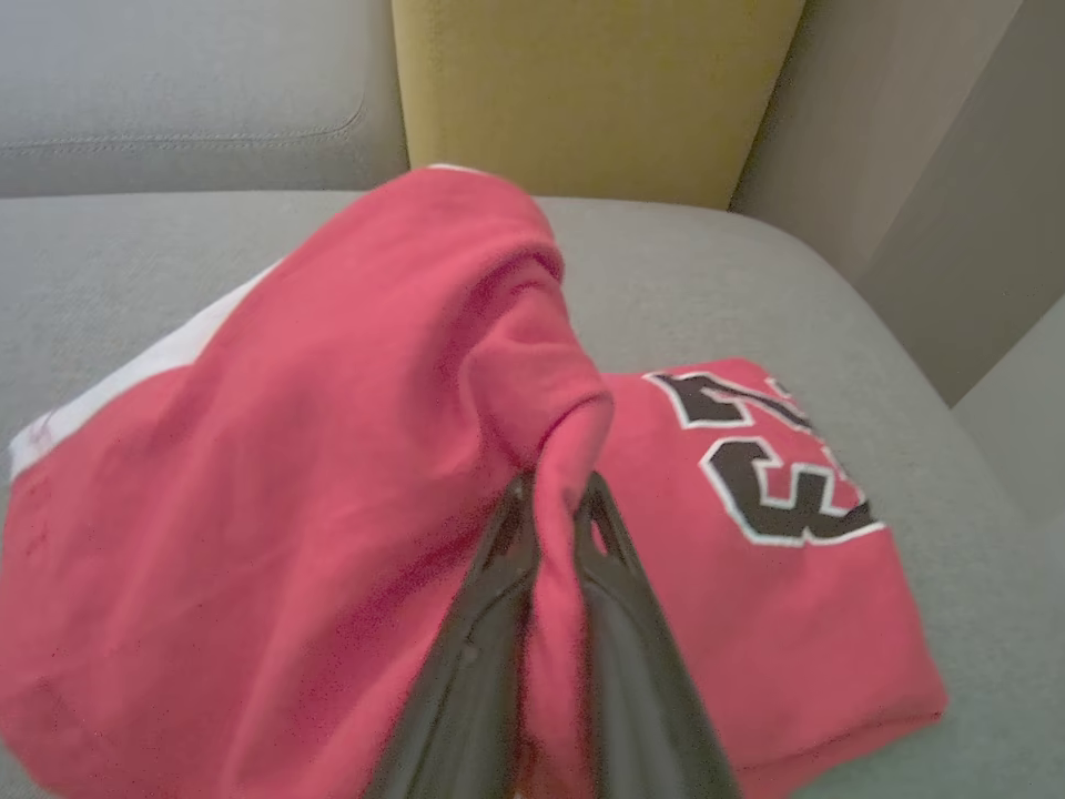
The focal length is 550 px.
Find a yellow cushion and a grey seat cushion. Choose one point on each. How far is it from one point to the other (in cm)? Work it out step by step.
Yellow cushion: at (595, 98), depth ≈ 42.1 cm
Grey seat cushion: at (8, 295), depth ≈ 26.1 cm
Offset across the image ≈ 36.2 cm
Depth offset = 42.1 − 26.1 = 16.0 cm
Straight-line distance = √(offset across the image² + depth offset²) = √(36.2² + 16.0²) = 39.6 cm
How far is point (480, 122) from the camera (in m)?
0.423
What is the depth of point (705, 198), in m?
0.520
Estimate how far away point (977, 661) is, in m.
0.209
